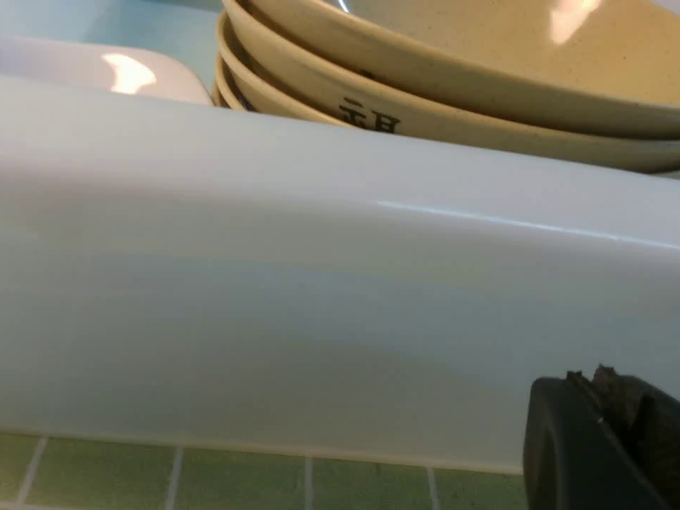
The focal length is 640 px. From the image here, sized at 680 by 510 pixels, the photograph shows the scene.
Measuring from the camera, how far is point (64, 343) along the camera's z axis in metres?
0.171

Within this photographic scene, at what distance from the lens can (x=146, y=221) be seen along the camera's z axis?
0.445ft

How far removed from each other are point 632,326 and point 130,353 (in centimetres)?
13.2

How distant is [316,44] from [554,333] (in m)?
0.113

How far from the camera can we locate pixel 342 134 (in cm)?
14.9

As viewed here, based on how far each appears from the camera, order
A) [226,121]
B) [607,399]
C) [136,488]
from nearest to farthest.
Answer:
[607,399] → [226,121] → [136,488]

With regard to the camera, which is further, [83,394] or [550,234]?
[83,394]

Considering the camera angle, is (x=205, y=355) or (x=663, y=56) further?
(x=663, y=56)

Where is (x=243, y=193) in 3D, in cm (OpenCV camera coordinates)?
(-1.9, -1.2, 12.7)

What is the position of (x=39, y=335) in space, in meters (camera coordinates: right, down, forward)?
(-0.078, 0.021, 0.168)

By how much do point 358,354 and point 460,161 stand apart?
0.060 meters

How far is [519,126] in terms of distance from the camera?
0.623 feet

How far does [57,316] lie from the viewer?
0.162 metres

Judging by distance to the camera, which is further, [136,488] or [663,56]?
[663,56]

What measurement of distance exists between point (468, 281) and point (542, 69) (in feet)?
0.724

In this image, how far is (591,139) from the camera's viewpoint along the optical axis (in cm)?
19.3

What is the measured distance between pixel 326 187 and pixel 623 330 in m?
0.090

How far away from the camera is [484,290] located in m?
0.152

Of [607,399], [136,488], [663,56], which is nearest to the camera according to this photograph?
[607,399]

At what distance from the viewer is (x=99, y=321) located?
0.535ft

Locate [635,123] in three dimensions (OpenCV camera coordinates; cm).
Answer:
(9.1, -4.0, 19.7)

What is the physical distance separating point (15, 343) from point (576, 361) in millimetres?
151

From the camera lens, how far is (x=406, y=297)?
154 mm
